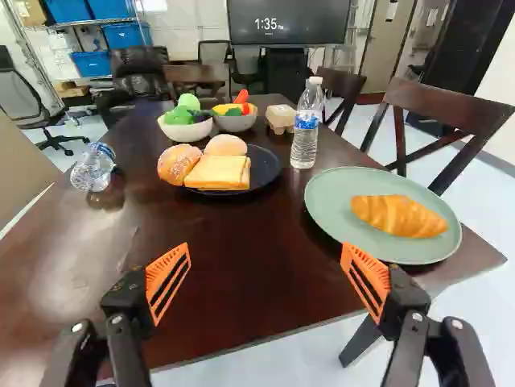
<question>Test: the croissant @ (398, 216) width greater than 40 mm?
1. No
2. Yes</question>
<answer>2. Yes</answer>
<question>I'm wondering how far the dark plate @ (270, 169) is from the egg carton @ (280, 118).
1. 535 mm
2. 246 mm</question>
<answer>2. 246 mm</answer>
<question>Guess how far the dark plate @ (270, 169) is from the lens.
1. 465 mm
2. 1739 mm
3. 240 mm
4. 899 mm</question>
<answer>1. 465 mm</answer>
